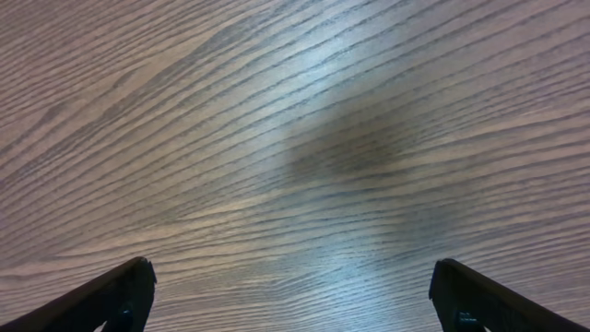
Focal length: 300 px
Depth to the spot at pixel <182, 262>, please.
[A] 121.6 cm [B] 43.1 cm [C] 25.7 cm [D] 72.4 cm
[C]
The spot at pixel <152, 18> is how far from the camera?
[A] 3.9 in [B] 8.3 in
[B]
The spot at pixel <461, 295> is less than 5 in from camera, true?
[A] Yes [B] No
[A]
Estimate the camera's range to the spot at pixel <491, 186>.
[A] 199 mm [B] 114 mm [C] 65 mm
[A]
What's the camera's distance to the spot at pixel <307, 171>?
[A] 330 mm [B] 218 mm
[B]
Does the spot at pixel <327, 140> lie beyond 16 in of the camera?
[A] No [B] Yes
[A]
